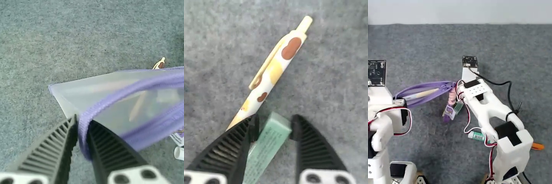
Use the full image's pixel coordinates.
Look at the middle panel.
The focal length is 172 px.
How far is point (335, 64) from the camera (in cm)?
11.6
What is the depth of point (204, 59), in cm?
12.7
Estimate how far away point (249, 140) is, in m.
0.107
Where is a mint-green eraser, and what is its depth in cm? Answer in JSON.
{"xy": [266, 147], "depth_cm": 11.7}
